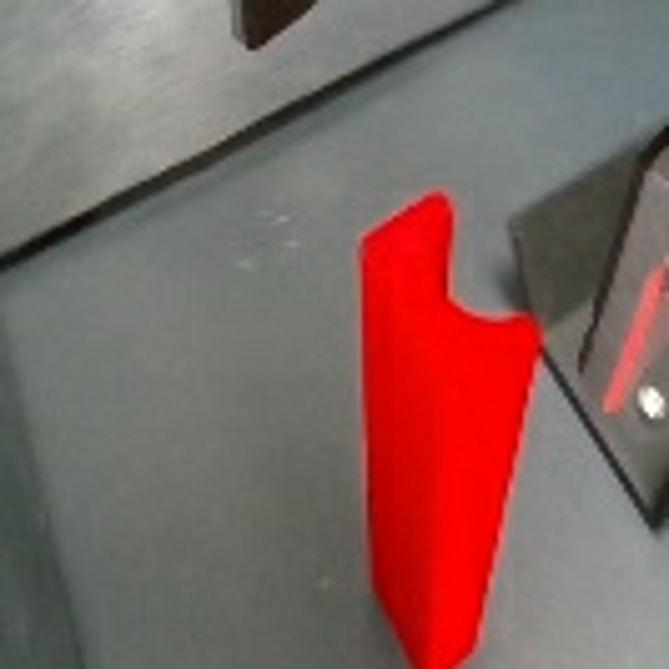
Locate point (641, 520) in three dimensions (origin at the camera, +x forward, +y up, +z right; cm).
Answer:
(30.4, -5.5, 12.1)

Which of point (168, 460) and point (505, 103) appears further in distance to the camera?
point (505, 103)

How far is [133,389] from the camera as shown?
0.343 meters

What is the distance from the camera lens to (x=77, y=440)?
333mm

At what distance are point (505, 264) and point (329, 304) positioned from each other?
8.3cm

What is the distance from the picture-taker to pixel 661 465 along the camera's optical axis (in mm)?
307

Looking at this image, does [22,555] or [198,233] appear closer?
[22,555]

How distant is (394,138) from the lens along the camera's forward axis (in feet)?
1.311

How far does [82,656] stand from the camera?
0.962 ft

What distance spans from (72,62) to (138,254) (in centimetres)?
7.2

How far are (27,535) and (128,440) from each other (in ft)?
0.162

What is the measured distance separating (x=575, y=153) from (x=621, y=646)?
188mm

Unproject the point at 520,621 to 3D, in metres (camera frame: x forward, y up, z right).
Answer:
(0.290, -0.080, 0.069)

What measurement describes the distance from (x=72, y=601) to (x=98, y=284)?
4.48 inches

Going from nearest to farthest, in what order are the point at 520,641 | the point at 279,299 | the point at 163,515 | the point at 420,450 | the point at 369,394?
the point at 420,450 → the point at 369,394 → the point at 520,641 → the point at 163,515 → the point at 279,299

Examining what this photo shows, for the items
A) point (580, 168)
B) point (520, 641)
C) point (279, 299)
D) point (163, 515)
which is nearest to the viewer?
point (520, 641)

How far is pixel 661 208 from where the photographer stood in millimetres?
109

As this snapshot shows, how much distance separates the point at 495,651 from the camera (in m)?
0.286

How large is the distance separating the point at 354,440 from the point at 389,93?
156 mm

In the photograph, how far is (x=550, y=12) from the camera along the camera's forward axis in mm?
437

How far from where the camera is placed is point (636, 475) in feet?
1.003

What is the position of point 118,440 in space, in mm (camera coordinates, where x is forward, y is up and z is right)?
(332, -33, -89)

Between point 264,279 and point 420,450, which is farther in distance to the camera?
point 264,279
